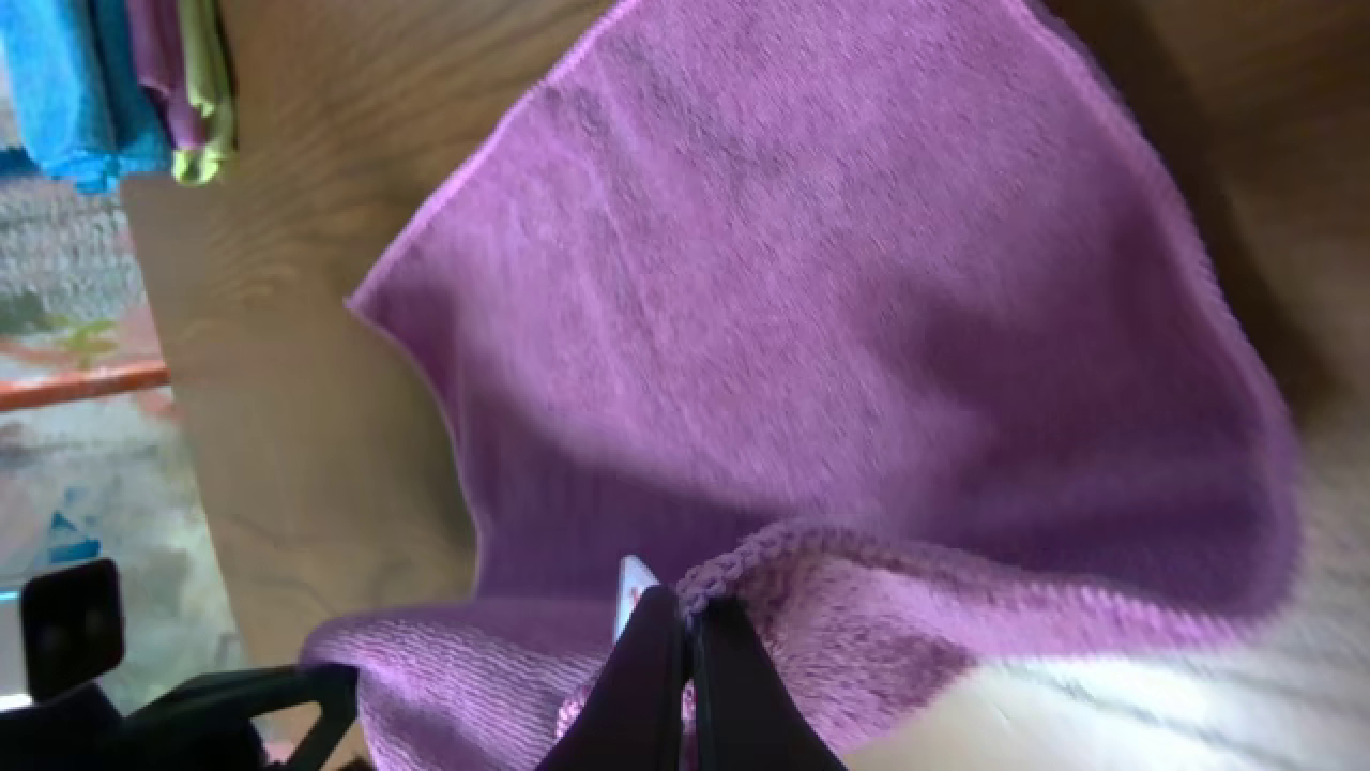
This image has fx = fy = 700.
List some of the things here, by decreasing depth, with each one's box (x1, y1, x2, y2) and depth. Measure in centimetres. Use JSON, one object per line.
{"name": "green towel", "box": [171, 0, 235, 186], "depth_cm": 42.7}
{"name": "blue towel", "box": [0, 0, 171, 193], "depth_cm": 39.5}

